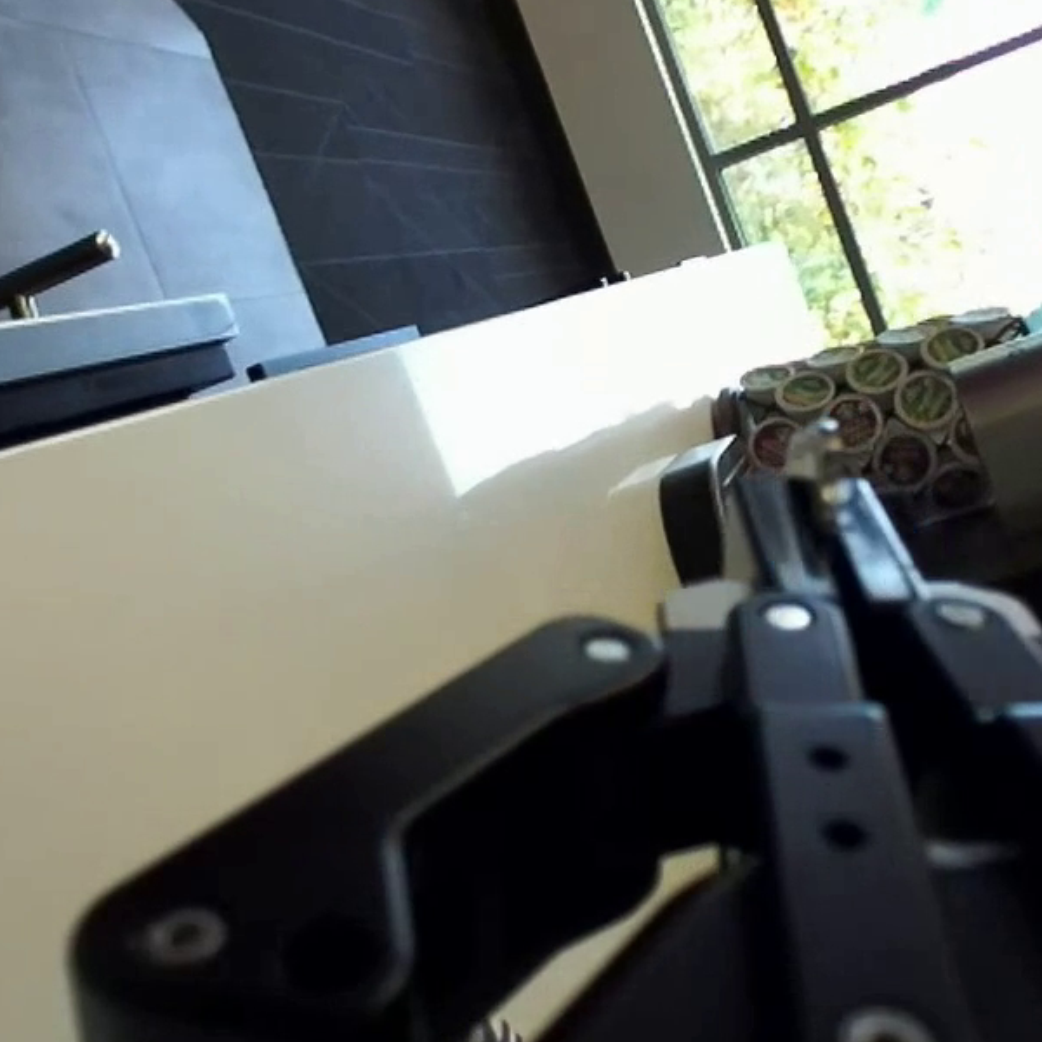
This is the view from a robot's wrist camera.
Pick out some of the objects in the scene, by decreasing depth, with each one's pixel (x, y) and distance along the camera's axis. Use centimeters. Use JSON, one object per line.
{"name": "coffee pod", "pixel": [804, 396], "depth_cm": 105.8}
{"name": "coffee pod", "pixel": [768, 443], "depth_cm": 105.5}
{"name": "coffee pod", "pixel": [876, 372], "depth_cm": 104.0}
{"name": "coffee pod", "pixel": [947, 342], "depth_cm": 103.5}
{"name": "coffee pod", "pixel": [858, 421], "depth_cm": 103.5}
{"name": "coffee pod", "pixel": [903, 461], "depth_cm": 102.2}
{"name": "coffee pod", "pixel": [926, 400], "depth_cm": 101.3}
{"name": "coffee pod", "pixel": [957, 487], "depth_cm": 101.1}

